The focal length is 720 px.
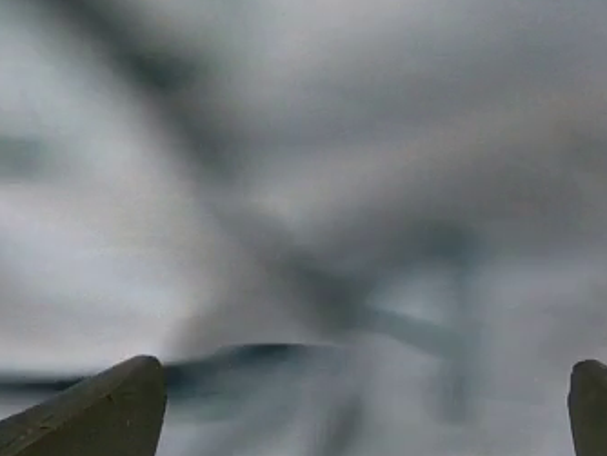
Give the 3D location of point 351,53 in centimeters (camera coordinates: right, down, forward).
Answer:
(1.1, -3.9, 16.3)

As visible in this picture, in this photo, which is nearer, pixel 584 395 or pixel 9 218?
pixel 584 395

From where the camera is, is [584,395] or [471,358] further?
[471,358]

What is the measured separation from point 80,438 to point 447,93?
0.104m

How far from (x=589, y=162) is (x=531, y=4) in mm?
37

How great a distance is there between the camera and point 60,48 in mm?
163

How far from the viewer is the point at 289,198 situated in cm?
17.7

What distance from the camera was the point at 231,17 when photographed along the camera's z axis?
16.4cm

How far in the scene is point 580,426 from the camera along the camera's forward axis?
133 mm

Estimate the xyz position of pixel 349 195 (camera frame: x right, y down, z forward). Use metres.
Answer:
(0.012, -0.008, 0.174)

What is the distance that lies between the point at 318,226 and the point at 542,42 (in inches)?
2.64

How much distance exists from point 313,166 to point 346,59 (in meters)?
0.026

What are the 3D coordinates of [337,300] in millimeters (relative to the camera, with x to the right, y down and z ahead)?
(9, 19, 183)

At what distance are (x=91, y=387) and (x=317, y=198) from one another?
73mm

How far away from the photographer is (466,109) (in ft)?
0.528

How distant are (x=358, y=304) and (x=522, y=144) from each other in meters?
0.057

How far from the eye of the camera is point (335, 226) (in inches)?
6.97

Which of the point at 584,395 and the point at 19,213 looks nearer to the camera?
the point at 584,395

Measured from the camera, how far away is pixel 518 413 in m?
0.184

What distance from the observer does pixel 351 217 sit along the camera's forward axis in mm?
176

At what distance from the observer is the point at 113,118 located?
16.9 centimetres
